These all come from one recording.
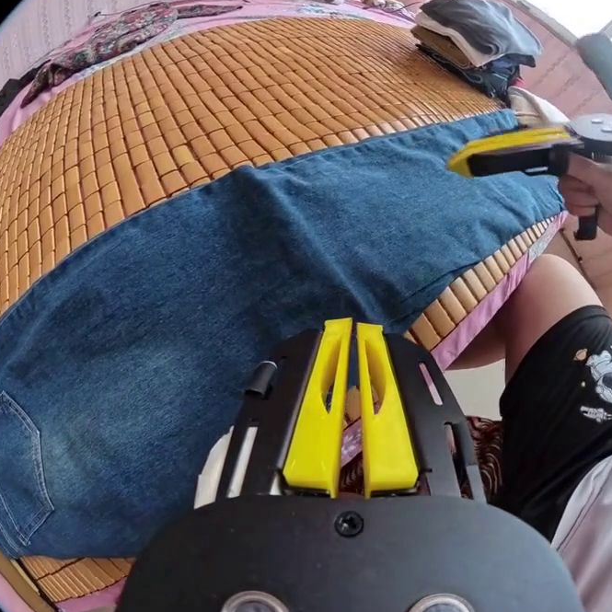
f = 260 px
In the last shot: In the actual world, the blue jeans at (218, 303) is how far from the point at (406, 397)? 15.4 centimeters
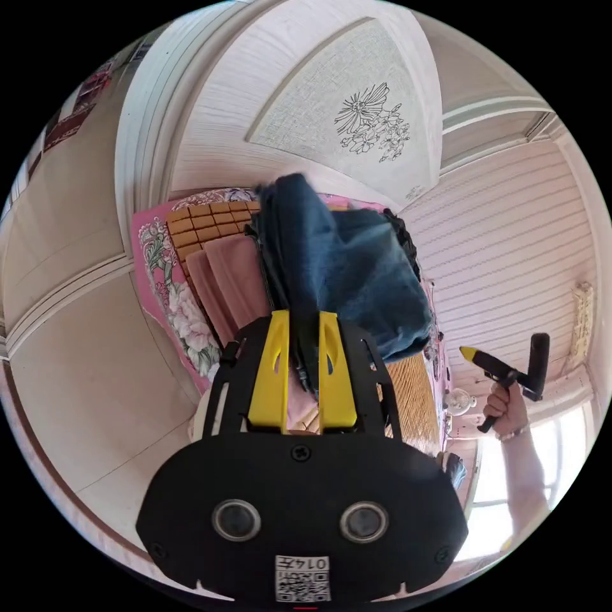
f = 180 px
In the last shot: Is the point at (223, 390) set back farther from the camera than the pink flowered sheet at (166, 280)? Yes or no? no
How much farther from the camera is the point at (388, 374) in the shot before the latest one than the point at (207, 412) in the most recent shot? 2.7 centimeters
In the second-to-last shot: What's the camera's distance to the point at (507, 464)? 19.8 centimeters
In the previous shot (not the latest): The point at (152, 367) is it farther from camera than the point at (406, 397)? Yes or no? yes
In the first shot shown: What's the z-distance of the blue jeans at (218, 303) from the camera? 19.2 centimeters
